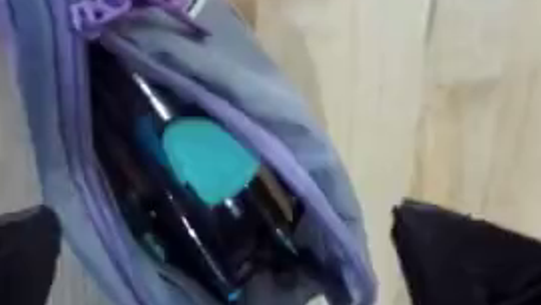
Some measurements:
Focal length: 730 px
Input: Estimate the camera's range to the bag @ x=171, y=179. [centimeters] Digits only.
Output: 31.1
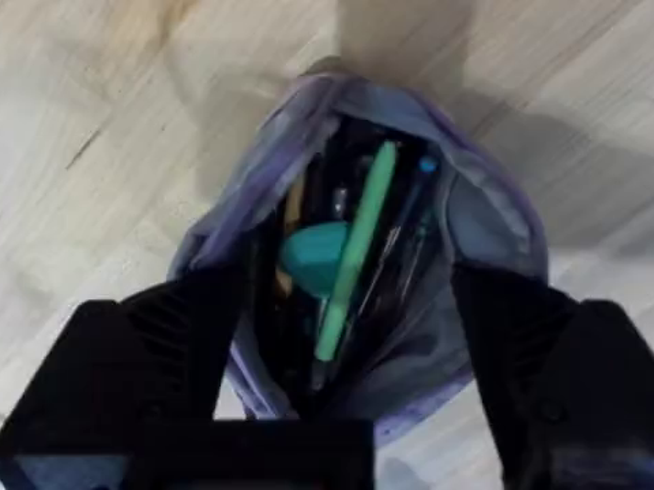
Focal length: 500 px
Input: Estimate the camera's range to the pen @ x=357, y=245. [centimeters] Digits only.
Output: 23.1
